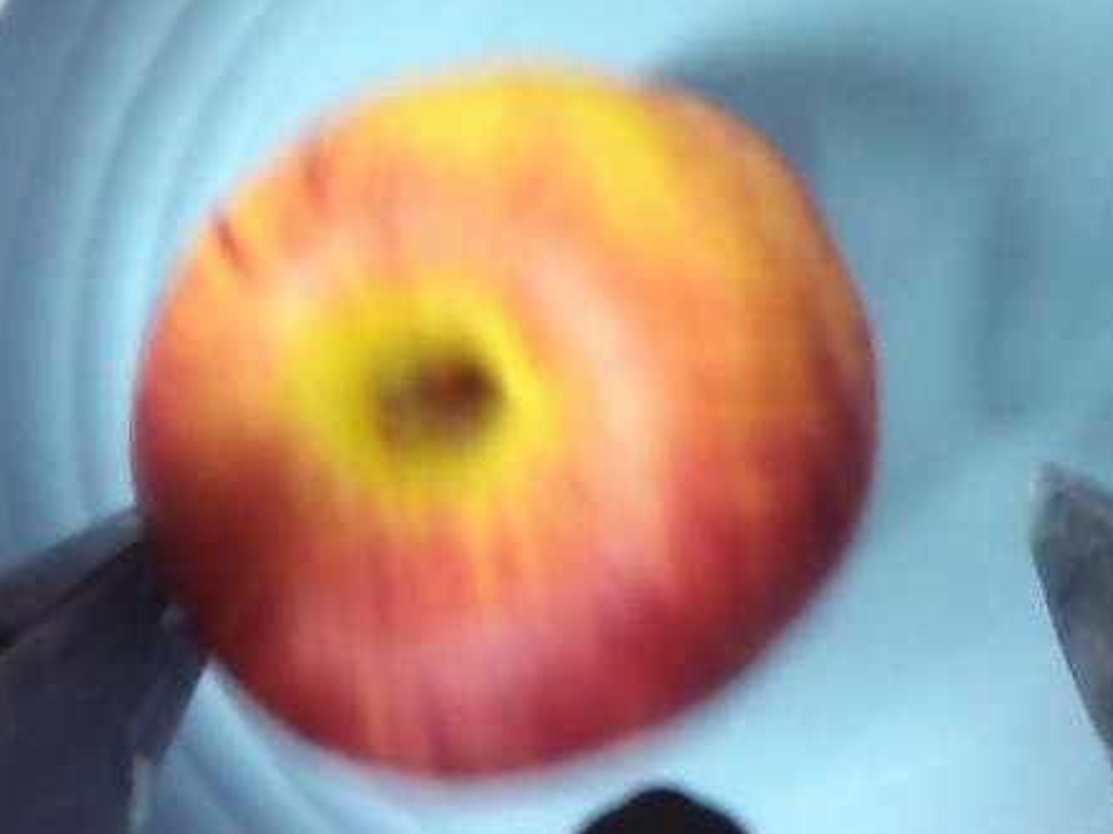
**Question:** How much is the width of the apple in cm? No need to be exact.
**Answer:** 6

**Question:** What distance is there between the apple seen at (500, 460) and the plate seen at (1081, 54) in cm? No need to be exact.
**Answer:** 10

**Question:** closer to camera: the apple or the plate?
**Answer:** apple

